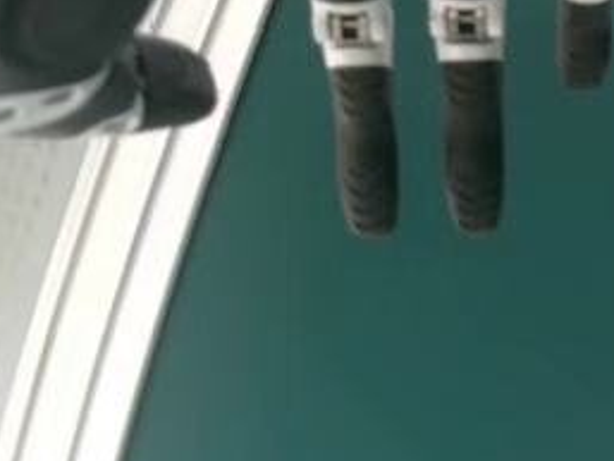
Q1. Estimate the true distance between the point at (244, 287) and the point at (424, 163).
A1. around 7.0 inches

Q2. Range to the point at (244, 287)?
A2. around 29.1 inches

Q3. What distance separates the point at (486, 369) from the camera?
A3. around 24.9 inches

Q4. Given the point at (70, 297) and the point at (424, 163), return the one farther from the camera.
A4. the point at (70, 297)

Q5. Work out whether the point at (204, 359) or the point at (46, 220) is the more distant one.
A5. the point at (46, 220)

